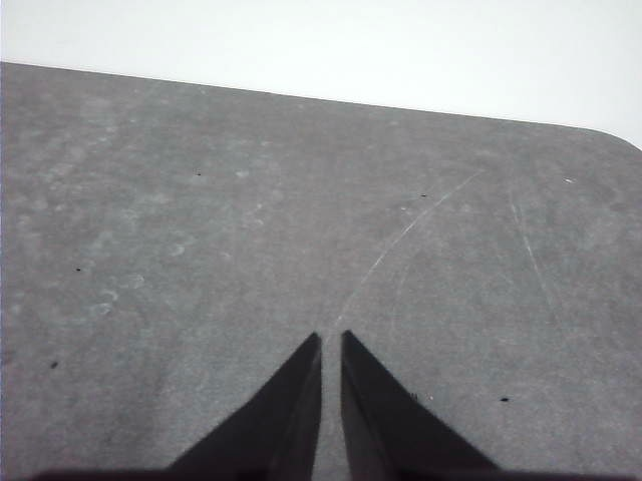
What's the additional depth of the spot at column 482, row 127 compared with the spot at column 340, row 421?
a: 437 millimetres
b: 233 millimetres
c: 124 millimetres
a

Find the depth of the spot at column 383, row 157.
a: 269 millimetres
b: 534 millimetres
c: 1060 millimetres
b

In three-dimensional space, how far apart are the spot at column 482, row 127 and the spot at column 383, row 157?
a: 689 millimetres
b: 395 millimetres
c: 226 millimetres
c

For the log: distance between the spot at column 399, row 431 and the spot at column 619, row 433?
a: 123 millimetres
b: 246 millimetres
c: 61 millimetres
b

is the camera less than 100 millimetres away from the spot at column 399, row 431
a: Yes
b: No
a

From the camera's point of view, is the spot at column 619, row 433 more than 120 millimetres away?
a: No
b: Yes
b

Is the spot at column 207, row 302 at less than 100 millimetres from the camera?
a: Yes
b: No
b

